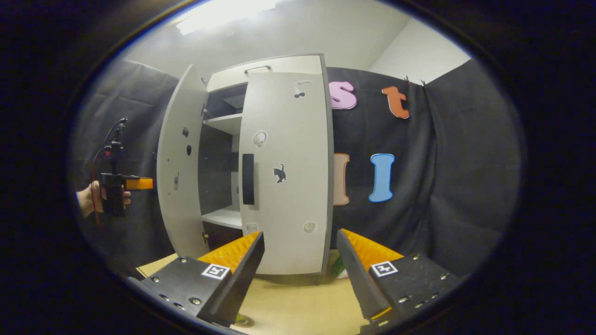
Which one's further back, point x=418, y=219 or point x=328, y=269? Use a full sentence.
Measured from the camera, the farther of point x=418, y=219 and point x=328, y=269 is point x=418, y=219.
Distance from point x=178, y=173 to point x=418, y=219? Use a full sentence.
Measured in 3D, the distance from point x=418, y=219 to point x=178, y=173 is 136.3 centimetres.
If I'm looking through this camera, how far away is point x=178, y=173? Use a full sentence.
Seen from the camera, point x=178, y=173 lies at a depth of 38.8 centimetres.
Distance of point x=259, y=121 from the lens? Use a full sentence.
The camera is separated from point x=259, y=121 by 43.0 centimetres.
Give me the range from the camera to point x=390, y=174. Use a full sentence.
The scene depth at point x=390, y=174 is 75.7 centimetres.
Guess how far point x=350, y=250 is from the lens. Use a full sentence.
Point x=350, y=250 lies at roughly 10.3 centimetres from the camera.
